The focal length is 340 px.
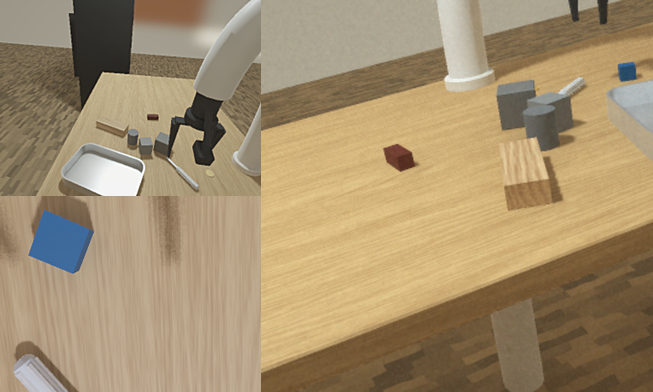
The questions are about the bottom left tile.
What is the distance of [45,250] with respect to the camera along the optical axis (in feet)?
0.549

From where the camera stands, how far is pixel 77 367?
200mm

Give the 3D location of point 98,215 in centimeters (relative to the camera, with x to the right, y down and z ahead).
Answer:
(-1.7, -4.2, 18.8)

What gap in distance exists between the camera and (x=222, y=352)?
199 mm

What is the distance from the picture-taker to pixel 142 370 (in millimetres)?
200

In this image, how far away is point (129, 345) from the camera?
0.650ft

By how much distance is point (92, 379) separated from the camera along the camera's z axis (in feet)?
0.659

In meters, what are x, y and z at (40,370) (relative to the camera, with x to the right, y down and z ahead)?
(-0.050, 0.042, 0.188)

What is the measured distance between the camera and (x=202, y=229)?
0.189 m

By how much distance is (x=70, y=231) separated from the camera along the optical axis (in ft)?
0.546

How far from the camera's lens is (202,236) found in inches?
7.48
